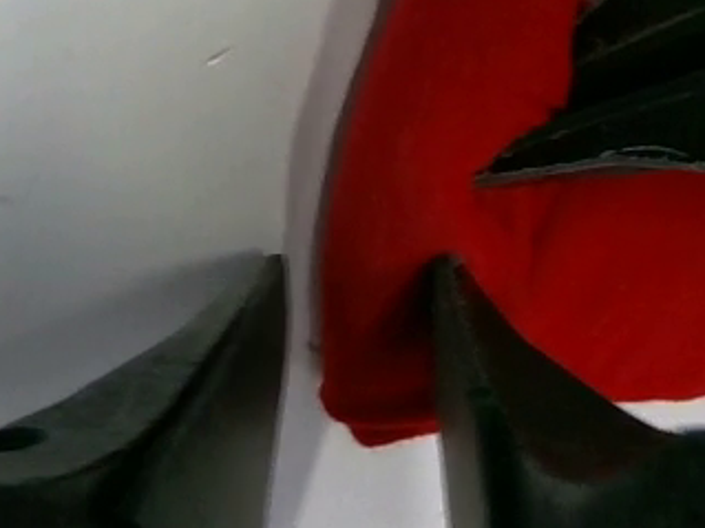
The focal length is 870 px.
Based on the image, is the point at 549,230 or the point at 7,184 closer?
the point at 7,184

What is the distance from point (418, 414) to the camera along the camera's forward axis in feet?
0.518

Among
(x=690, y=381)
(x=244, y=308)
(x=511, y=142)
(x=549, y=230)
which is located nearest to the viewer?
(x=244, y=308)

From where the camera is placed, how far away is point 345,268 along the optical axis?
0.483ft

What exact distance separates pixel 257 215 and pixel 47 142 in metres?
0.036

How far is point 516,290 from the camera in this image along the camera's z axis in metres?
0.165

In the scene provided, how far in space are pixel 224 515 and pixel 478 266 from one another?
0.069 meters

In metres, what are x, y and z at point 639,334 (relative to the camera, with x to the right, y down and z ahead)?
(0.062, 0.015, 0.188)

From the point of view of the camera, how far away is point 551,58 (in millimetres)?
132

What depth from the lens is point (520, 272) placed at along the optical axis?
16.3 cm

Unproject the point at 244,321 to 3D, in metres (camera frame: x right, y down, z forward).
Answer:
(-0.014, 0.007, 0.116)

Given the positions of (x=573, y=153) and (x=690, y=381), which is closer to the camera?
(x=573, y=153)

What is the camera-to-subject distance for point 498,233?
0.154 meters

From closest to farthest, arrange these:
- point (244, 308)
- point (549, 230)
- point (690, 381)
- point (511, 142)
point (244, 308) → point (511, 142) → point (549, 230) → point (690, 381)

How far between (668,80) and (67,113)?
0.303 feet

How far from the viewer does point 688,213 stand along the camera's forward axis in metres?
0.180

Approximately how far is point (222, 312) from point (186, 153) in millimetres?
34

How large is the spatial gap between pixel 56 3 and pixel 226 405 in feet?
0.214

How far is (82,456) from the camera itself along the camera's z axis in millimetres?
73

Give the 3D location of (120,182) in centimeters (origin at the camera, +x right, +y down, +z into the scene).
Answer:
(-3.7, -1.3, 13.8)

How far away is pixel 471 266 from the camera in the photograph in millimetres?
152

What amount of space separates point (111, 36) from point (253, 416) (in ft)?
0.196

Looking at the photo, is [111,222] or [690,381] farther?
[690,381]
